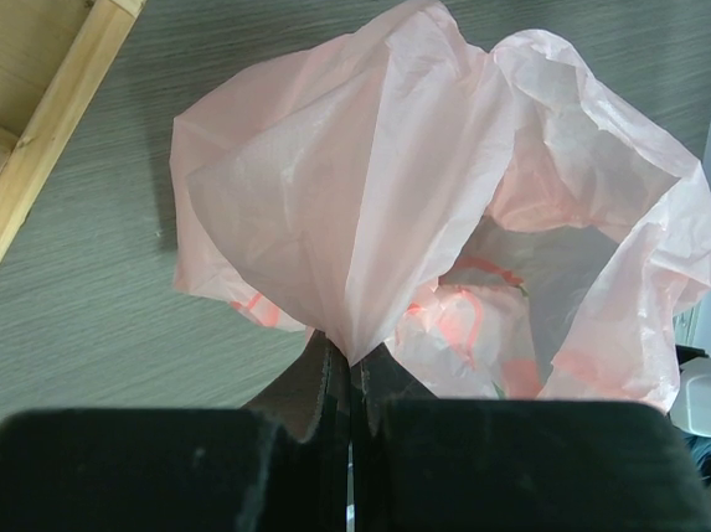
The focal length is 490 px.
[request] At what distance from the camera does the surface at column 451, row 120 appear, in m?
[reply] 0.137
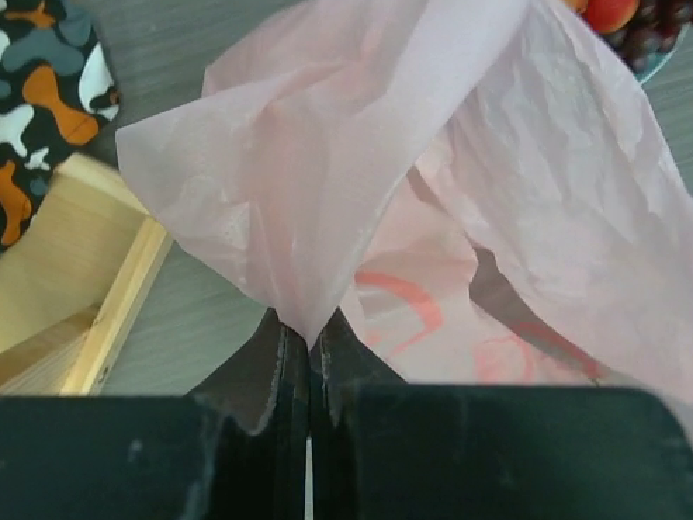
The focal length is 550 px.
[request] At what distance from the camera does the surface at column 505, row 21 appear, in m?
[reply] 0.107
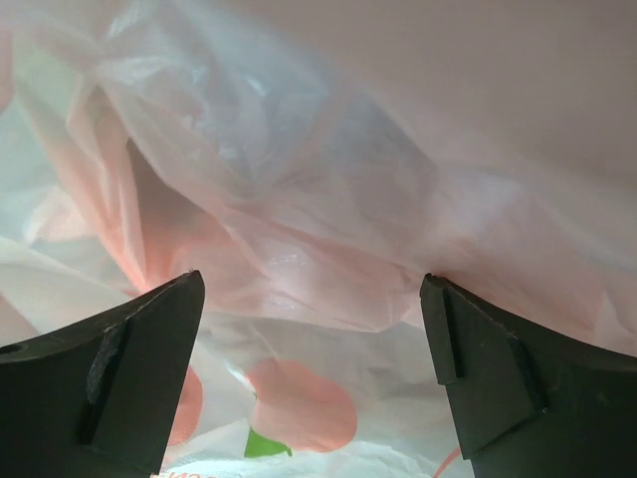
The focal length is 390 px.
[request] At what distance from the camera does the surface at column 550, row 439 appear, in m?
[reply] 0.071
